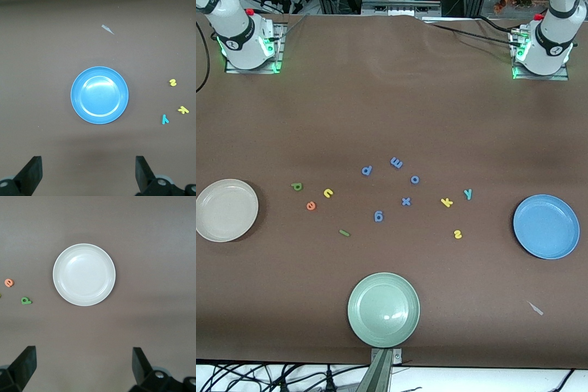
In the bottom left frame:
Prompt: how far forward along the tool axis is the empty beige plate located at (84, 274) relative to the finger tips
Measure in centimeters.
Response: Estimated 38.4 cm.

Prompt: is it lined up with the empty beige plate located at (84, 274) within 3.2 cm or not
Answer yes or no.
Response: No.

